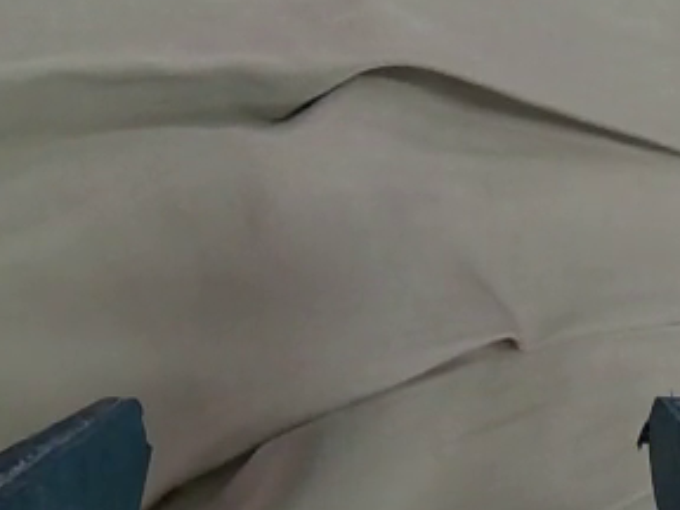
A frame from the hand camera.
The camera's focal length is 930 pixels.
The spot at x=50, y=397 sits 9 inches from the camera.
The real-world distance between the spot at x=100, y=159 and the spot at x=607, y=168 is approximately 6 inches.
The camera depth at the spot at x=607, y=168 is 11 inches.
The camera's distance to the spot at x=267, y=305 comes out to 10 inches.
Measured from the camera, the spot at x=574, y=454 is 10 inches away.
